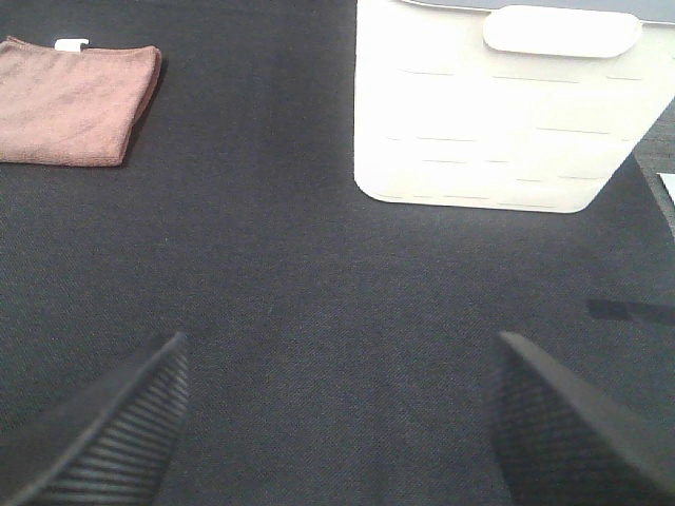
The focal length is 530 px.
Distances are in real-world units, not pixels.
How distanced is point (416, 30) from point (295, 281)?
0.665 ft

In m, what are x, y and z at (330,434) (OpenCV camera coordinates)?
(-0.005, 0.129, 0.342)

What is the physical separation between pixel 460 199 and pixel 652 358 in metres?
0.187

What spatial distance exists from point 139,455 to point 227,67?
1.786 feet

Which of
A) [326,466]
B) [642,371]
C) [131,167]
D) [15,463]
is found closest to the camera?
[15,463]

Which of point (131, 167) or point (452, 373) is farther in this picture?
point (131, 167)

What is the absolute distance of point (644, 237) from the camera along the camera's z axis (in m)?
0.464

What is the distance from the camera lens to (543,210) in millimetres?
470

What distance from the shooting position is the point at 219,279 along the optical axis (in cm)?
41.2

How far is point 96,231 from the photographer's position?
434 mm

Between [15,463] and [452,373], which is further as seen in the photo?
[452,373]

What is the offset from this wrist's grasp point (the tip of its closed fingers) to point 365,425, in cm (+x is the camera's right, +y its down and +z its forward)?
(1.8, 9.4, 22.7)

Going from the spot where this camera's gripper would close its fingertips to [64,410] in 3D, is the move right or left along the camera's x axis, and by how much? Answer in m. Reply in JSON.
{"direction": "left", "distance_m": 0.043}

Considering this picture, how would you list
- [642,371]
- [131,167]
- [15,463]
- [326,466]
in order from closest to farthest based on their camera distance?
[15,463], [326,466], [642,371], [131,167]

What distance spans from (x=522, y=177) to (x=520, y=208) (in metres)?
0.042

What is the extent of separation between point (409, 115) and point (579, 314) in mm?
202

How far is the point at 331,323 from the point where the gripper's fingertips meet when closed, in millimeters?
275

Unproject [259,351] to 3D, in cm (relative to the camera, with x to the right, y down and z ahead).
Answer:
(-5.5, 8.3, 37.6)

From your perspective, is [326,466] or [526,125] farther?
[526,125]

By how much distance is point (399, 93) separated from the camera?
0.365 meters

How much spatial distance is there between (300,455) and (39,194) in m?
0.313

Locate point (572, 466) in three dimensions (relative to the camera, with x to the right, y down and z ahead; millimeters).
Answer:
(37, 37, 84)

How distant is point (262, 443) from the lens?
0.337 meters

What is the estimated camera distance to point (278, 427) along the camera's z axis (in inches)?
13.53

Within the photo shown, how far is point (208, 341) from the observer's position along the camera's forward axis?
0.379 meters

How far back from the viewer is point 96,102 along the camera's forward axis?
0.516 metres

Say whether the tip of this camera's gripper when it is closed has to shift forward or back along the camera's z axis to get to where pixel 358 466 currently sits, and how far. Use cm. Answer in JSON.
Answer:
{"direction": "forward", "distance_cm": 21.1}
